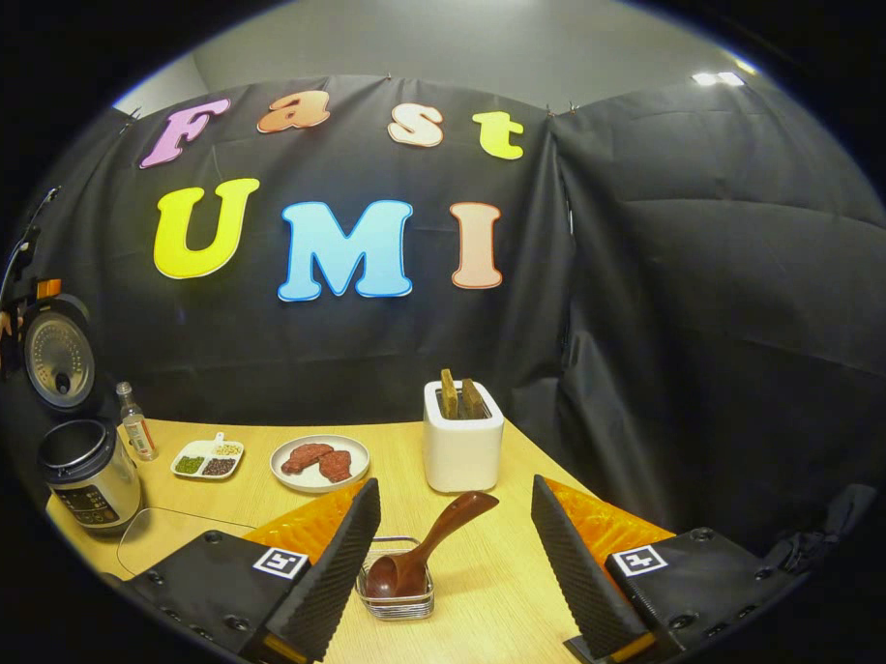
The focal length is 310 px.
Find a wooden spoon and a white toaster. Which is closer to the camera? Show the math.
Wooden spoon: at (428, 546), depth ≈ 21.3 cm
White toaster: at (462, 440), depth ≈ 44.5 cm
Comparison: 21.3 < 44.5
Closer to the camera: wooden spoon
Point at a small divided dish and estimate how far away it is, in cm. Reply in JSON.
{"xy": [208, 459], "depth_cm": 45.2}
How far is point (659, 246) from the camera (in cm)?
64.5
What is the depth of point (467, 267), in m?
0.87
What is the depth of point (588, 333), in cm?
90.3
